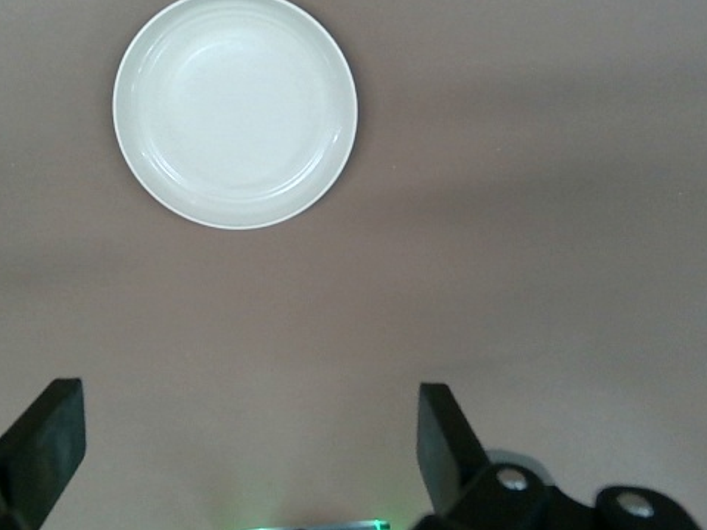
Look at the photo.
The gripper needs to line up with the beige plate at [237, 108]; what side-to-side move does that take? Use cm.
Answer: left: 3.3 cm
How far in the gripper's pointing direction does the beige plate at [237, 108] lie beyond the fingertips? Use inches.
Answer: approx. 13.0 in
